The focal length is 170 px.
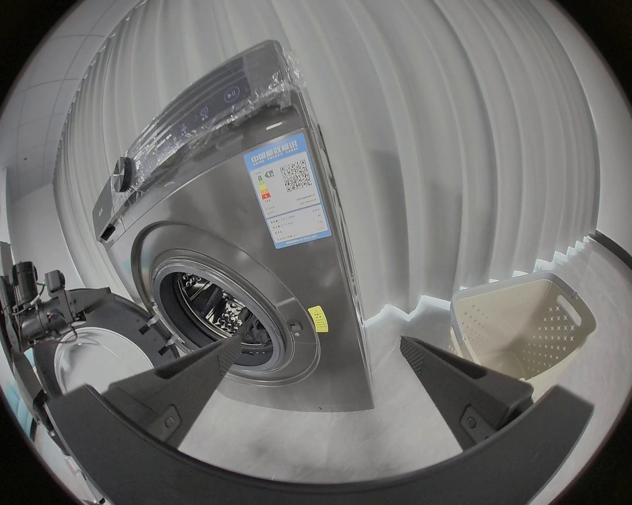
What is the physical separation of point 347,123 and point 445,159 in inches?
14.15

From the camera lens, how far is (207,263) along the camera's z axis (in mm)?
233

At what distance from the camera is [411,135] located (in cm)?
46.2

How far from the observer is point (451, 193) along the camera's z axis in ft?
1.634

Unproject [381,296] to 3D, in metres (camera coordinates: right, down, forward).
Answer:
(0.304, 0.207, 0.757)

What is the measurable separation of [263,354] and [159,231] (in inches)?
13.87

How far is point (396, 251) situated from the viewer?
2.078 feet

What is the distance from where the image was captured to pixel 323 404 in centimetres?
40.6

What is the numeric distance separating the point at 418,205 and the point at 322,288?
1.742ft

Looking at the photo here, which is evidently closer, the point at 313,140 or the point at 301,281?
the point at 313,140

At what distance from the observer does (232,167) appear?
0.533ft

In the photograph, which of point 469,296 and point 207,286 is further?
point 207,286

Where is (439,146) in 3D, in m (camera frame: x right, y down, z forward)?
(0.421, -0.361, 0.447)

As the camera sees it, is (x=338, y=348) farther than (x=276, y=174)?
Yes

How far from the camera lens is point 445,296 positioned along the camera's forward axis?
2.232 ft

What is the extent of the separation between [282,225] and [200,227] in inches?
4.60

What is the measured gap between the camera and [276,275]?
0.712 ft
